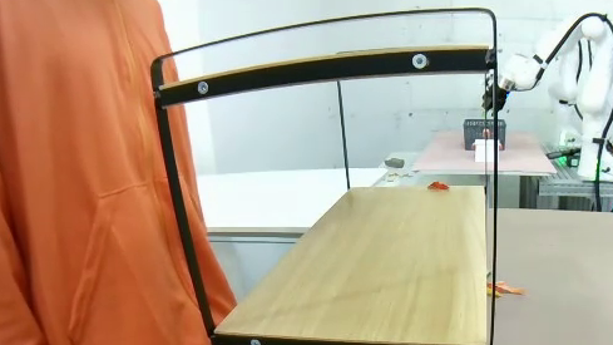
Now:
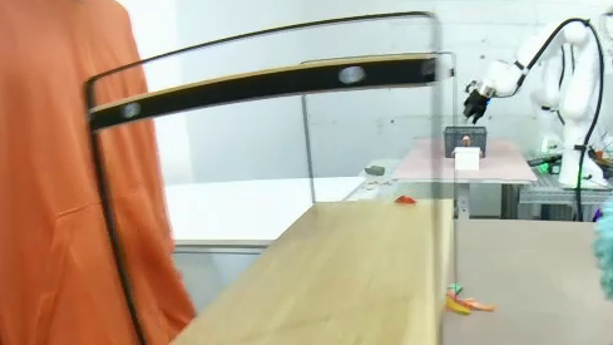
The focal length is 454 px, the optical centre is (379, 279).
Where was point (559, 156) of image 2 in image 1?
[578, 149]
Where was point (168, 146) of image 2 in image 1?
[195, 136]
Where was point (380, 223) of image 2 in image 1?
[417, 207]
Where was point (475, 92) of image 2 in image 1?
[494, 85]
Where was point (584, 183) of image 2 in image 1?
[603, 176]
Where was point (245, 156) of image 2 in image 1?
[266, 147]
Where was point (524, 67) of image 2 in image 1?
[543, 61]
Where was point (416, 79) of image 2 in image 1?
[479, 67]
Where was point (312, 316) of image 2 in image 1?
[365, 288]
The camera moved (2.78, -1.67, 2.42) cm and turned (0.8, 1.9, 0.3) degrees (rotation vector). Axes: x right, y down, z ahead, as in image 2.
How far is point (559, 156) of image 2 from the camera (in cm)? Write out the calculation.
In image 1: (578, 149)
Lens distortion: too large to triangulate
Depth ≈ 212.5 cm
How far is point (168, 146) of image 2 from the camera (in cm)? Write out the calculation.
In image 1: (195, 136)
Lens distortion: too large to triangulate
Depth ≈ 179.4 cm
